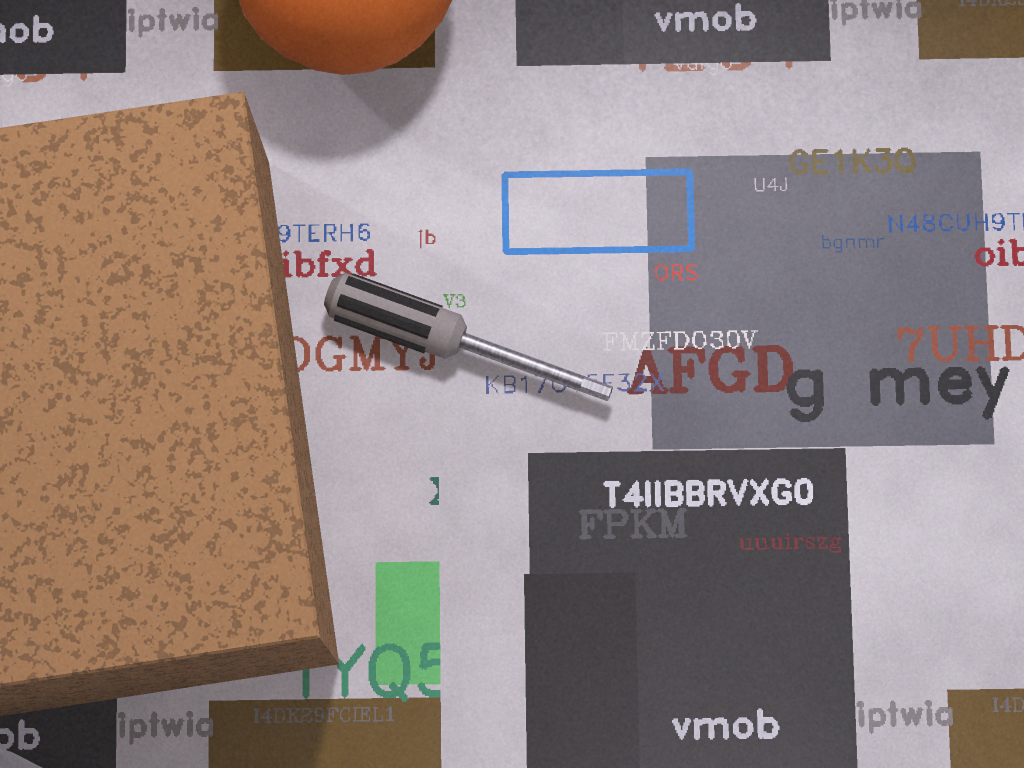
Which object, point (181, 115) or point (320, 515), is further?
point (320, 515)

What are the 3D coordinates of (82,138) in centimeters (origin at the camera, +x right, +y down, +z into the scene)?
(-13.2, -7.5, 85.7)

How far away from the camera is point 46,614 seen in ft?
2.719

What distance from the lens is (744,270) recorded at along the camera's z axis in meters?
0.930

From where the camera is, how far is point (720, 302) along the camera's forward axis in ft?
3.046

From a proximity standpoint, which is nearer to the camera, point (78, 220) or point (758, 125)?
point (78, 220)

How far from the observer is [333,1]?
0.885 metres

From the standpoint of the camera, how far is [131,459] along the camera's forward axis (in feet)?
2.748

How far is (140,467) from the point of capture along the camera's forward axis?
83.7cm

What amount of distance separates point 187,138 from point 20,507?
0.124 metres

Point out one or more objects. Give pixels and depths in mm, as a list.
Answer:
- screwdriver [432,329]: 911 mm

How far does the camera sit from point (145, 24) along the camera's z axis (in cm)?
95.0

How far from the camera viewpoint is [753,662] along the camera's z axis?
90.5 cm

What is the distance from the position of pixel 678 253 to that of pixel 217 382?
175 millimetres

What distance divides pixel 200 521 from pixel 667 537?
16.4cm

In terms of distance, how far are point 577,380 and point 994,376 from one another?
13.8cm

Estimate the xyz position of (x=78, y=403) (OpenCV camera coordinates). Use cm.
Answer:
(-13.0, 0.6, 84.1)
